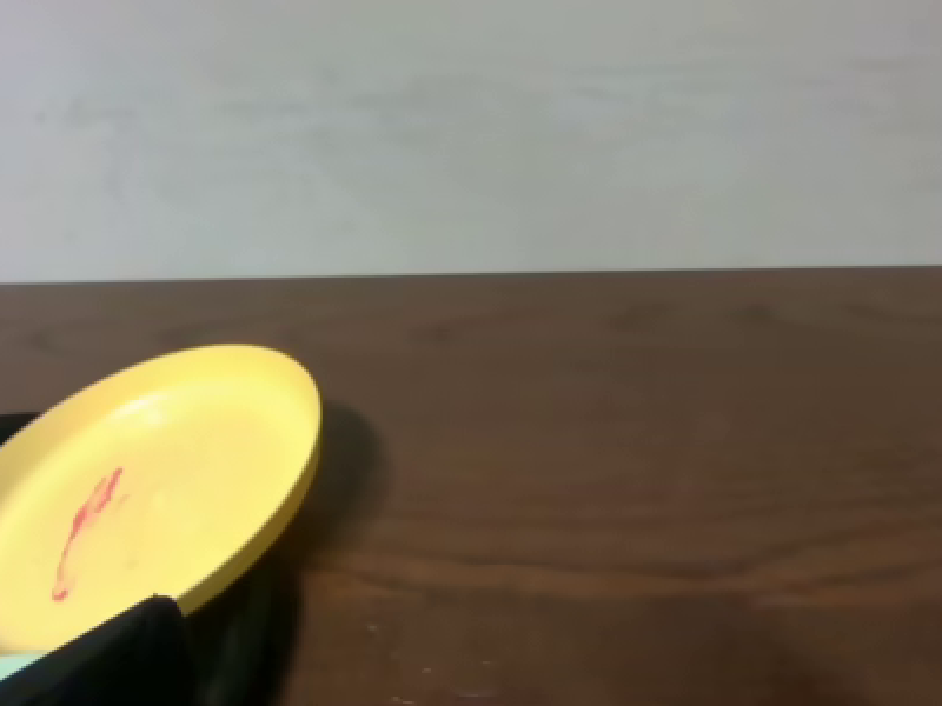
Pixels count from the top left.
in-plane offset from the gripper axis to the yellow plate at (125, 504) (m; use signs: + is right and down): [-0.20, 0.14]
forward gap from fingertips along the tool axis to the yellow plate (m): 0.23
